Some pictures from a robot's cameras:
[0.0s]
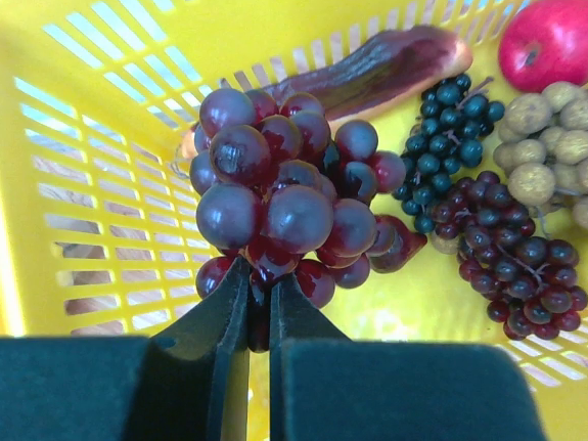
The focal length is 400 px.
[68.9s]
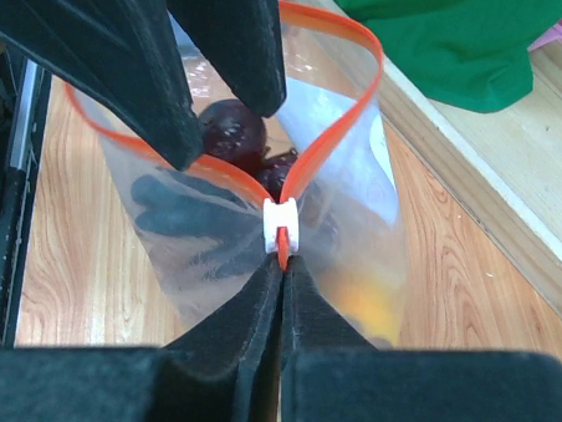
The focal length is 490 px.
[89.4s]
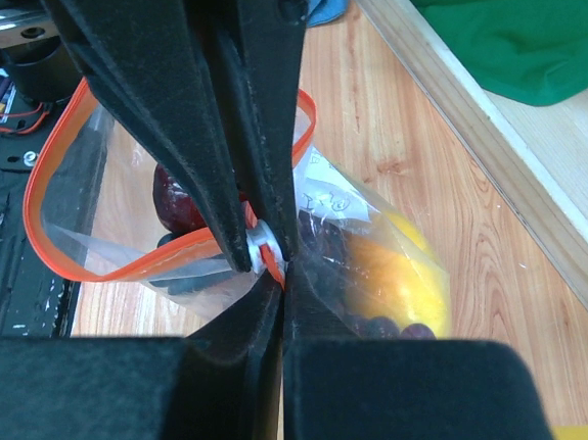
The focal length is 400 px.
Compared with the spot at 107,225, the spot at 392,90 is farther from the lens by 0.081 meters.
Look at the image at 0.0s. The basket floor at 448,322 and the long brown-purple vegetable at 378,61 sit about 0.228 meters from each other.
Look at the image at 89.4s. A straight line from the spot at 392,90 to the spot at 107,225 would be 0.326 meters long.
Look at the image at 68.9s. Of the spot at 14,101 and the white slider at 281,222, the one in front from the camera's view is the white slider at 281,222.
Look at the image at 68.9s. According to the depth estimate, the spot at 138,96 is 0.129 meters from the camera.
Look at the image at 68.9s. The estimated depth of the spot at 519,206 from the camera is 0.428 meters.
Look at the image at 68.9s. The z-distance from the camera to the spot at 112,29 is 0.118 meters.
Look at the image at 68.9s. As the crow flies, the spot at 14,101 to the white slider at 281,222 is 0.416 meters.
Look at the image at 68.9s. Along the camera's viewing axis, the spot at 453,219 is 0.474 meters out.
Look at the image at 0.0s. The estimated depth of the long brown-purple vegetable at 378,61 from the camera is 0.307 meters.
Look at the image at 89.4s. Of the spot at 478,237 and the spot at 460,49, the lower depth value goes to the spot at 478,237.
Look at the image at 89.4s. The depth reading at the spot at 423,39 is 0.409 meters.
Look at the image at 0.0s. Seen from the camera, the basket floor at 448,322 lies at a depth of 0.353 meters.
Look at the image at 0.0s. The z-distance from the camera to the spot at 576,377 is 0.247 meters.
